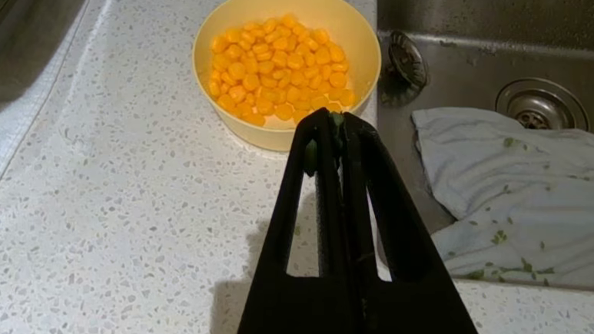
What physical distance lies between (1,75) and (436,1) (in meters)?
0.47

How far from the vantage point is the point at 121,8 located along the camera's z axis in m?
0.41

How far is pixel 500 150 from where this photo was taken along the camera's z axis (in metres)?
0.56

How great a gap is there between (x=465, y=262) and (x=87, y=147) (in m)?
0.36

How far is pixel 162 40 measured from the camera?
1.316 feet

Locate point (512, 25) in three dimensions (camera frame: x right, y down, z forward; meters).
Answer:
(0.270, -0.178, 0.621)

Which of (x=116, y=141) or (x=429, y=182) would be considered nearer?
(x=116, y=141)

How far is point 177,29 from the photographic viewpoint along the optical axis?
40.6cm

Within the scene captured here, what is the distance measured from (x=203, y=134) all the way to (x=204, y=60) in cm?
6.4

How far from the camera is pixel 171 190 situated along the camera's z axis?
347mm

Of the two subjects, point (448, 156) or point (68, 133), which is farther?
point (448, 156)

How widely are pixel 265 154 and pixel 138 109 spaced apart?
0.342 ft

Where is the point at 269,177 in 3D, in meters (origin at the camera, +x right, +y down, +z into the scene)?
(-0.020, 0.007, 0.350)

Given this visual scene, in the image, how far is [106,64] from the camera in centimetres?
39.1

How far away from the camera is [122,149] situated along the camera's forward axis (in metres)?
0.36

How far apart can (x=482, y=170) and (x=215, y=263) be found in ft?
1.14

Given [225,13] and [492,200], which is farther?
[492,200]

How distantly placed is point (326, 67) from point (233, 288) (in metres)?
0.16

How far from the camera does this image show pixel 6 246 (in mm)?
326

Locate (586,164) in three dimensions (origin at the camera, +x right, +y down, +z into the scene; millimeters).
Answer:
(330, -3, 568)

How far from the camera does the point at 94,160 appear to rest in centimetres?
35.5
